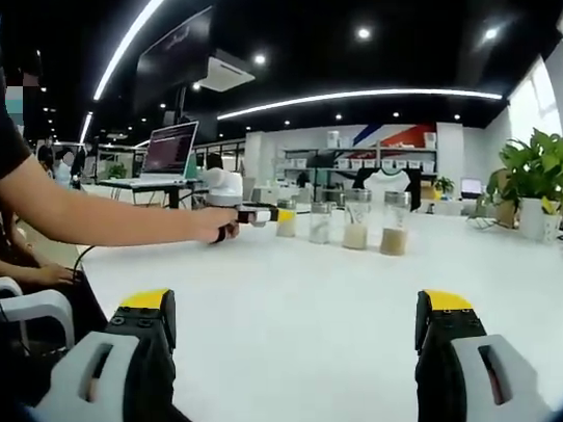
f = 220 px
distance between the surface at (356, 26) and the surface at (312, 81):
70.7 in
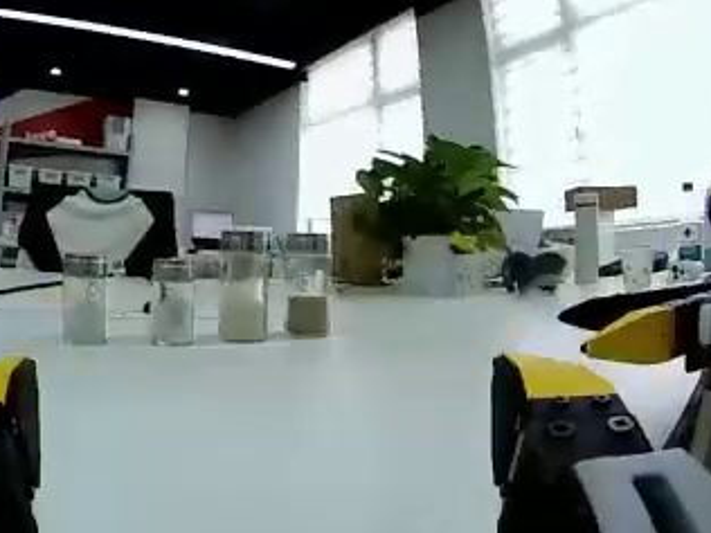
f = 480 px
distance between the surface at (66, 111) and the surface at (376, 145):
141.6 in
